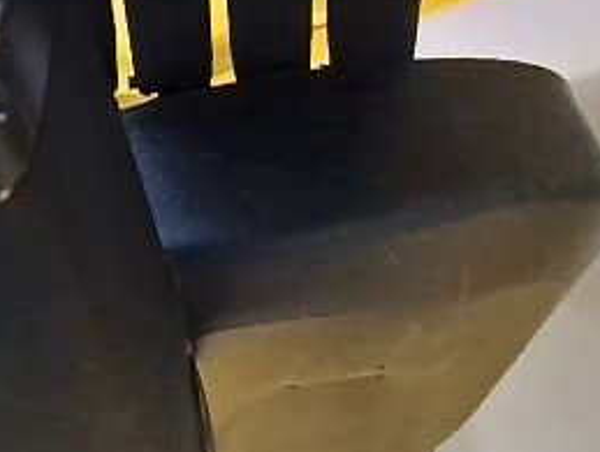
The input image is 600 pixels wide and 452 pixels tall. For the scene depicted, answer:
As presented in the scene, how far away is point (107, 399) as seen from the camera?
7.5cm

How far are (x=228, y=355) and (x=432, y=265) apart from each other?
28mm

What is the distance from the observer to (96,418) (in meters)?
0.075

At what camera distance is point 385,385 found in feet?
0.352

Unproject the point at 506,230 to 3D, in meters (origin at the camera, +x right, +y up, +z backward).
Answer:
(0.026, 0.000, -0.095)

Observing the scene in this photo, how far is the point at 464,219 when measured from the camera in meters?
0.092

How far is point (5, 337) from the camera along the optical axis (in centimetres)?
6.6

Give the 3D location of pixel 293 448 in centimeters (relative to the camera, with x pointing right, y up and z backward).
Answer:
(-0.2, -3.3, -11.2)

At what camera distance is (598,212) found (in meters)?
0.102

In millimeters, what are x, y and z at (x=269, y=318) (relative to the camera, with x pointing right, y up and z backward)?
(-4, -11, -88)

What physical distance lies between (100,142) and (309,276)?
33 mm

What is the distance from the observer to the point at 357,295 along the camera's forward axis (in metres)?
0.091

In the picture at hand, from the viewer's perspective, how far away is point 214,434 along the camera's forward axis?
98mm

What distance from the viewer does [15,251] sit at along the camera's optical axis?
6.1 centimetres
